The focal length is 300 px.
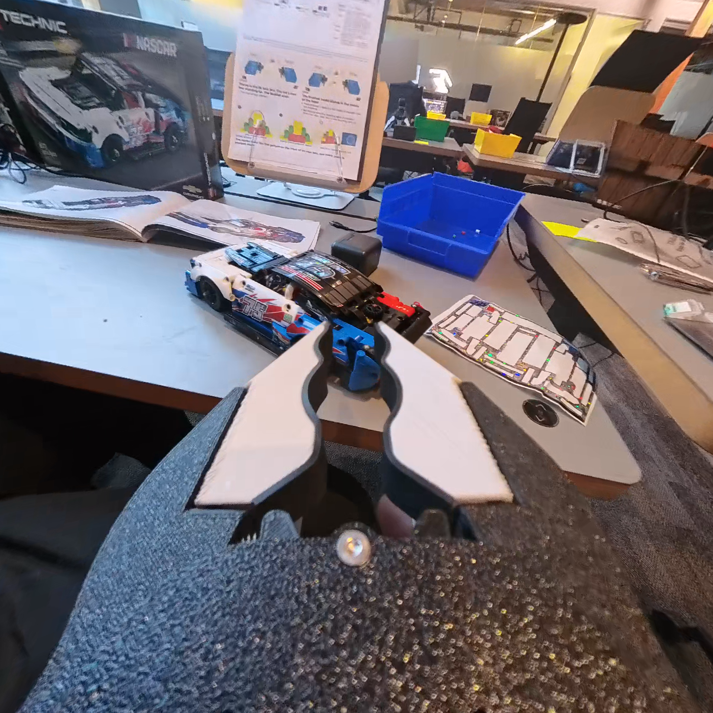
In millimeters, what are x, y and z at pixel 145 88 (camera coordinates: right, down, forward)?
(-379, -481, 538)

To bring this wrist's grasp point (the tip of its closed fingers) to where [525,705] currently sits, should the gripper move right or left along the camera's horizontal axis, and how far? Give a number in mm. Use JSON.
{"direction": "right", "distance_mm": 21}

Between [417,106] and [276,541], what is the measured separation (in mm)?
2746

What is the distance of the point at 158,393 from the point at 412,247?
0.453 m

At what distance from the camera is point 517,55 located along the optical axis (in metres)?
4.562

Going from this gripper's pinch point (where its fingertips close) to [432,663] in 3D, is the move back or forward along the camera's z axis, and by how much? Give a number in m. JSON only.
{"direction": "back", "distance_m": 0.113}

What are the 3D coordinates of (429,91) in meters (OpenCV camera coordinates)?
(0.820, -2.988, 3.378)

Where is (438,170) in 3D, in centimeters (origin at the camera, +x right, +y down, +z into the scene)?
(51.6, -117.9, 189.3)

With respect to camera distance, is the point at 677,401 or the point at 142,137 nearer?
the point at 677,401

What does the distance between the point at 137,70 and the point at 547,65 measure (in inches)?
263.44

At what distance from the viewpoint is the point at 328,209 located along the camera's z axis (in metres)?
0.725

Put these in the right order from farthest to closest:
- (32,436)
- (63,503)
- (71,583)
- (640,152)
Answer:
(640,152), (32,436), (63,503), (71,583)

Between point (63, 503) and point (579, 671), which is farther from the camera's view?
point (63, 503)

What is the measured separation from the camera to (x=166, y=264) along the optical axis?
1.419 ft

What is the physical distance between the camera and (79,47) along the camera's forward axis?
51.6 centimetres

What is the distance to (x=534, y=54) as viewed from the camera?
4.584 metres

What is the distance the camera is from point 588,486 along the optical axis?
260 millimetres

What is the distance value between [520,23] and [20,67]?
678.8 centimetres

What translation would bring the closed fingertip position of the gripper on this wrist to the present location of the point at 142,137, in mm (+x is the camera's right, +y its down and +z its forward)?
(-422, -419, 438)

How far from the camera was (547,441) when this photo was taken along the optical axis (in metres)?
0.278

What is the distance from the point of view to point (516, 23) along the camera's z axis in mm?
4540

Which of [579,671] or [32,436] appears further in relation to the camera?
[32,436]

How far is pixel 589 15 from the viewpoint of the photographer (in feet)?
14.870

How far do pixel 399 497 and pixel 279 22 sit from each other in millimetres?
916

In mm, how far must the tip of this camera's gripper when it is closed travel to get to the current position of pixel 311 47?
782

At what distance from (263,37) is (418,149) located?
3.976ft

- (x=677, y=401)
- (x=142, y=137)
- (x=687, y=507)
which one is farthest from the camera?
(x=687, y=507)
